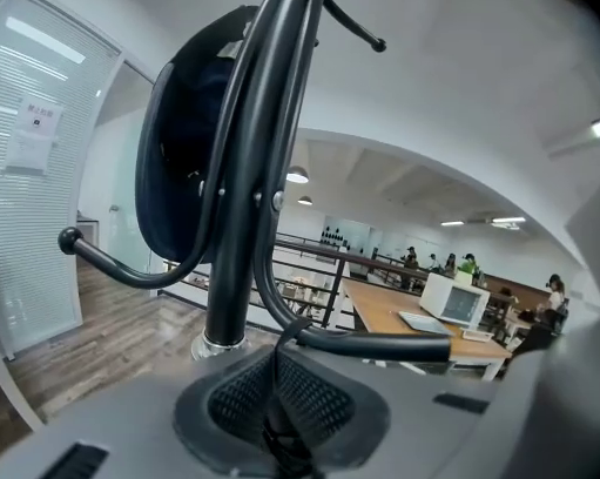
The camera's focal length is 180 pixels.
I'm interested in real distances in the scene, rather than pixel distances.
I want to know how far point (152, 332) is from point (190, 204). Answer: 174.4 centimeters
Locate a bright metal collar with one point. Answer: (204, 346)
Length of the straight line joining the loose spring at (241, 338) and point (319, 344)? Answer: No loose spring visible
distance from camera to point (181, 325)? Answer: 132.8 centimeters
